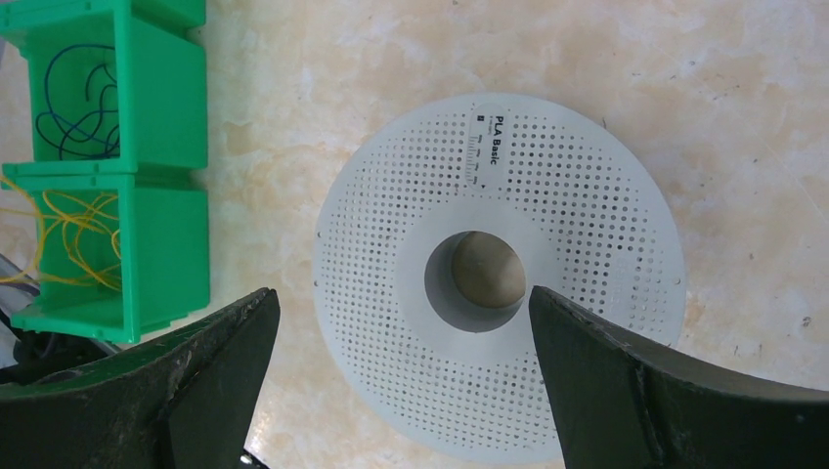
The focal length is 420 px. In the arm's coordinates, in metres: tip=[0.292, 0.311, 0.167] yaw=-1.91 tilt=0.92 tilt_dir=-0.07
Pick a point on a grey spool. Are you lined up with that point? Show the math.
Grey spool: at (493, 163)
Spot straight below the gripper: (478, 269)
Offset right in the image: about 0.020 m
Offset up in the image: about 0.059 m
Image right, in the arm's axes = (cos(yaw), sin(yaw)) = (cos(-1.91), sin(-1.91)) = (-0.333, -0.943)
Image up, in the arm's axes = (-sin(yaw), cos(yaw)) = (0.943, -0.333)
Move = offset right * image right + offset up * image up = 0.020 * (-0.333, -0.943) + 0.059 * (0.943, -0.333) = (0.049, -0.039) m
Goal = tip + move = (0.292, 0.311) + (0.049, -0.039) = (0.341, 0.272) m
Length of the move = sqrt(0.049^2 + (-0.039)^2) = 0.063 m
Lined up (within 0.02 m)? 0.063 >= 0.02, so no
